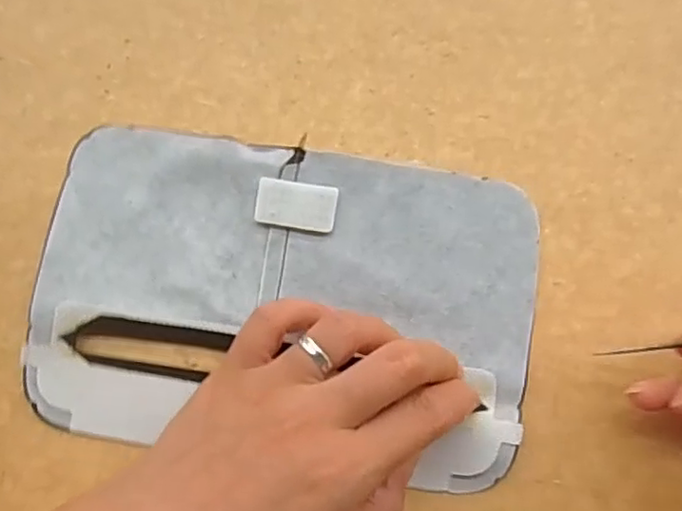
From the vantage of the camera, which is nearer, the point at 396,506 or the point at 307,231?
the point at 396,506

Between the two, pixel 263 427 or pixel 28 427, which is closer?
pixel 263 427

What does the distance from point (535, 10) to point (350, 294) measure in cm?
14.6

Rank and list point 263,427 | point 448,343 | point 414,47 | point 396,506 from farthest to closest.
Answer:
point 414,47 → point 448,343 → point 396,506 → point 263,427

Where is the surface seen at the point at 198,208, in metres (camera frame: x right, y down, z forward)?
(-0.061, -0.019, 0.265)

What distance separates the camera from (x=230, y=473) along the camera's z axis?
20.3 centimetres

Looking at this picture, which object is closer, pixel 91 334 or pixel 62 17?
pixel 91 334

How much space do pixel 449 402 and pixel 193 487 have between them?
3.63 inches

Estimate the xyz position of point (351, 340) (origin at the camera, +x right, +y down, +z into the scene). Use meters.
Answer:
(0.003, 0.030, 0.223)

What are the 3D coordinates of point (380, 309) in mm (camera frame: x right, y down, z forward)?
(15, 23, 261)

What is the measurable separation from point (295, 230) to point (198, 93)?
0.074m

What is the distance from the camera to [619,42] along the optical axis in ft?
0.954

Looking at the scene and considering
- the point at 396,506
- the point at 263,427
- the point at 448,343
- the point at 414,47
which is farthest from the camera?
the point at 414,47

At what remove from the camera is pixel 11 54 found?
0.912 ft

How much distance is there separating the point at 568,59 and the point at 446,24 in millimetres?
53

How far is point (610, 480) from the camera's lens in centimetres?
25.4

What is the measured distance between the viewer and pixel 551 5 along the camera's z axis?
0.293 meters

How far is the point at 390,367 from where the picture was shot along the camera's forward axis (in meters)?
0.213

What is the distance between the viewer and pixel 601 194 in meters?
0.277

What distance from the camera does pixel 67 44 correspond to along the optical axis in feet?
0.917

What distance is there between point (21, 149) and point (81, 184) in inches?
1.27

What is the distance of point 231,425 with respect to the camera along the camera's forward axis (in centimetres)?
21.3

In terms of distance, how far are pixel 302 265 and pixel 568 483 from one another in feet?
0.442
